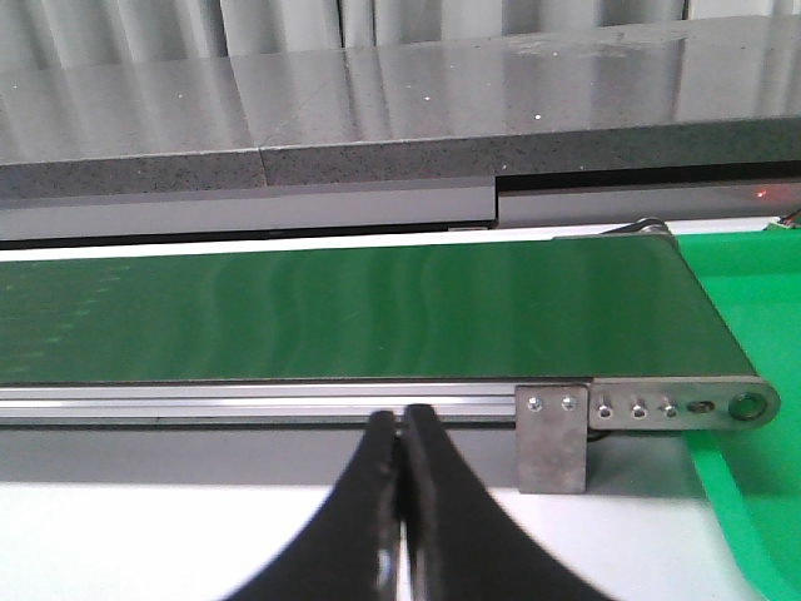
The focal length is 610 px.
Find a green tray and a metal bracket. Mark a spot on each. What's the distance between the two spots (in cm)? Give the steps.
Green tray: pixel (740, 314), depth ≈ 42.6 cm
Metal bracket: pixel (553, 438), depth ≈ 29.6 cm
Offset in the image plane ≈ 16.9 cm
Depth offset = 42.6 − 29.6 = 13.0 cm
Straight-line distance = √(offset in the image plane² + depth offset²) = √(16.9² + 13.0²) = 21.3 cm
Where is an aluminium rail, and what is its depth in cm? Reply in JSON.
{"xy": [249, 402], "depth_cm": 31.1}
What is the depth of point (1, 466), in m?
0.37
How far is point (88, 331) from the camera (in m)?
0.36
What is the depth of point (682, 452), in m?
0.33
